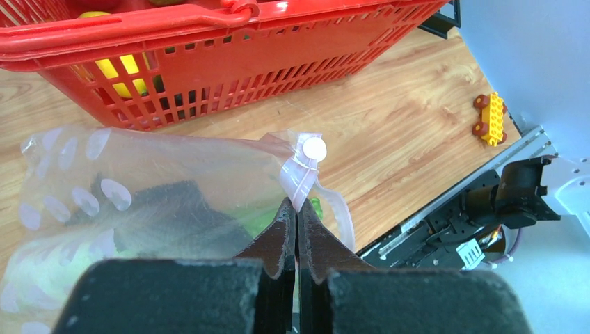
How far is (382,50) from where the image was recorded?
0.43 m

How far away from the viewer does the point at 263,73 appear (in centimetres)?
33.7

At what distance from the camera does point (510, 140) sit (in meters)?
0.62

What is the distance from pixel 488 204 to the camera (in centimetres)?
47.4

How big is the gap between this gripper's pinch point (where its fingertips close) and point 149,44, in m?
0.15

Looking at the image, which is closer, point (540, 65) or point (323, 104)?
point (323, 104)

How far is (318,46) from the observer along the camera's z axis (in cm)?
32.1

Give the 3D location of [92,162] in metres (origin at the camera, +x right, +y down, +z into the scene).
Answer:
(-0.189, -0.007, 0.271)

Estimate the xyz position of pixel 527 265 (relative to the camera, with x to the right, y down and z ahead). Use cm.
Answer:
(41.6, 17.5, 54.5)

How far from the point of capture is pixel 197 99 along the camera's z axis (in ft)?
1.10

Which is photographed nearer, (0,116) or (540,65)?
(0,116)

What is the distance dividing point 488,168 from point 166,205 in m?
0.58

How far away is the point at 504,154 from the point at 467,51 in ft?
0.78

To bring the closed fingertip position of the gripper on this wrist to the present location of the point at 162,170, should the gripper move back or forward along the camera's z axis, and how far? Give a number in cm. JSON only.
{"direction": "forward", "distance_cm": 10.5}

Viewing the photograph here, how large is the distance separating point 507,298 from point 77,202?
330 millimetres

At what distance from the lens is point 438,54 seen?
61.4cm

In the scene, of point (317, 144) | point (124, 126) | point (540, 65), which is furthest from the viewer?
point (540, 65)

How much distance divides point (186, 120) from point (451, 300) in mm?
411

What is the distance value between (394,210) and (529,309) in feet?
1.02

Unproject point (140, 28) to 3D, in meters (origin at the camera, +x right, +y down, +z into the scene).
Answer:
(-0.098, -0.087, 0.182)

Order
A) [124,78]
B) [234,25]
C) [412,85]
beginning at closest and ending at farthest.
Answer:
[234,25] → [124,78] → [412,85]

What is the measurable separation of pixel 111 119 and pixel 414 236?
0.45 meters

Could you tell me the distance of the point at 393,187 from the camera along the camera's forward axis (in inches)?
19.38

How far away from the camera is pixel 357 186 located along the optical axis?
47.0 cm

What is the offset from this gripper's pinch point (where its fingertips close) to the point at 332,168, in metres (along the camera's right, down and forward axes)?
(0.051, -0.021, 0.315)

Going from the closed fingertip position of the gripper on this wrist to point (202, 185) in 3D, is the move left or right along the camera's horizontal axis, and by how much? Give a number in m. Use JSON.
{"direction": "left", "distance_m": 0.077}

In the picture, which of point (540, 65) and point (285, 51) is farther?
point (540, 65)
